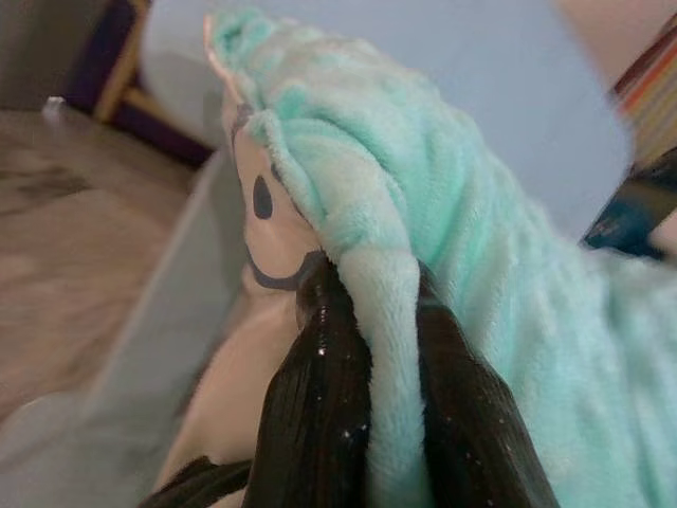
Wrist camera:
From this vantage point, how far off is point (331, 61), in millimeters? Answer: approx. 138 millimetres
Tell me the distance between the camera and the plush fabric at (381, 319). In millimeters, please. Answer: approx. 65 millimetres
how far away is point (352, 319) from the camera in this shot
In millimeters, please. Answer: approx. 68 millimetres
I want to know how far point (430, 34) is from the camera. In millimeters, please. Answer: approx. 270 millimetres
